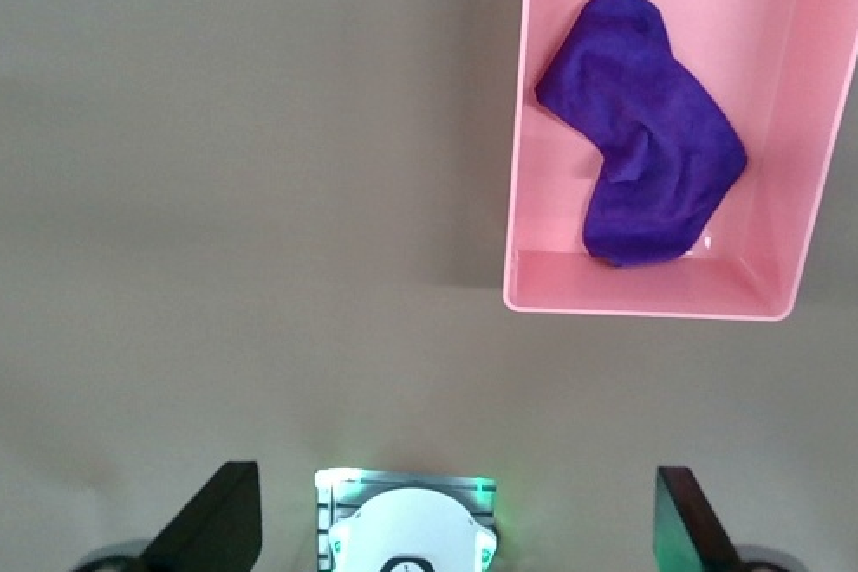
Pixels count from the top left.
would 70 cm of forward travel leave the gripper short of the pink rectangular plastic bin at (825, 127)

no

To aim at the pink rectangular plastic bin at (825, 127), where should the TCP go, across and up or down? Round it.

Slide 25 cm to the right and 10 cm up.

